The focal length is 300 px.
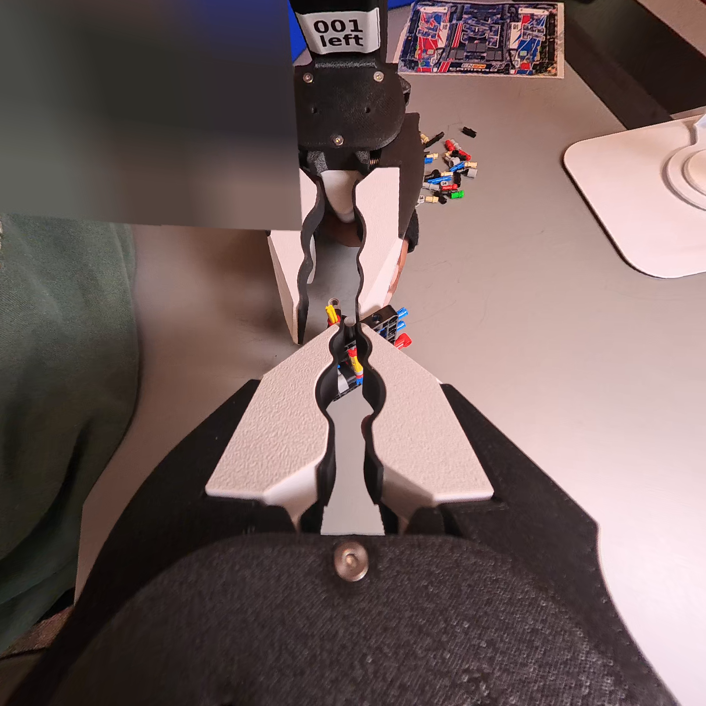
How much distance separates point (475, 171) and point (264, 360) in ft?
0.908

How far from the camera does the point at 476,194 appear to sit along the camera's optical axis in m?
0.294

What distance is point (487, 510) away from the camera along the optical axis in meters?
0.061

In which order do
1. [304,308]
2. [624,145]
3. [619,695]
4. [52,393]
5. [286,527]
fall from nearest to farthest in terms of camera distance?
[619,695] < [286,527] < [304,308] < [52,393] < [624,145]

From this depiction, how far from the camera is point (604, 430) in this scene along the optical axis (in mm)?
209

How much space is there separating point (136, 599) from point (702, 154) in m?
0.473

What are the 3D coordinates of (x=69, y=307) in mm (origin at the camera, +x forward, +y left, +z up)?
(212, 203, 32)

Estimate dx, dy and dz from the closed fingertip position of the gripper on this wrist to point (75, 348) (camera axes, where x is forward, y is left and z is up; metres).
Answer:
(0.058, 0.198, -0.011)

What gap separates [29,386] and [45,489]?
0.067 metres

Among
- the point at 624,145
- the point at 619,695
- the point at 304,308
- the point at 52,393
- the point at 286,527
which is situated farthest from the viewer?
the point at 624,145

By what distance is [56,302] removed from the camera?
20.6 cm

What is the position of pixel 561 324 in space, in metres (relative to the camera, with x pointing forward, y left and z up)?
(0.239, -0.169, 0.023)

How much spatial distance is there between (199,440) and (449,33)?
1.885ft

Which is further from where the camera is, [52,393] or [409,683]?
[52,393]

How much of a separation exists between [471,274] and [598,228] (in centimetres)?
12.5

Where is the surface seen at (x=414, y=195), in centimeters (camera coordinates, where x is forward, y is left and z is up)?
(16.4, -3.4, 8.8)

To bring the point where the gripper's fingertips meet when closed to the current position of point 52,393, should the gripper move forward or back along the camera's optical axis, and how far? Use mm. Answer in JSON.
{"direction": "forward", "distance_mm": 44}

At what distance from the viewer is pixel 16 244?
0.624ft

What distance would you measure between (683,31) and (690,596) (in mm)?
591

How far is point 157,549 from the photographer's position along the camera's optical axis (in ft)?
0.178

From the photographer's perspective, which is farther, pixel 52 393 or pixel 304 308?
pixel 52 393

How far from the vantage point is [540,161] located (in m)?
0.302

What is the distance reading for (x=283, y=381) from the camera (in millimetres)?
95

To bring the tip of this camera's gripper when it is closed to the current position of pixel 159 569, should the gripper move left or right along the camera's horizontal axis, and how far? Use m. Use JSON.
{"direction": "left", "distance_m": 0.034}

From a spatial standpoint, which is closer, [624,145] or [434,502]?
[434,502]

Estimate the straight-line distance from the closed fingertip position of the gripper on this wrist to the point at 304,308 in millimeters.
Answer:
38

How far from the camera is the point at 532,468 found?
69mm
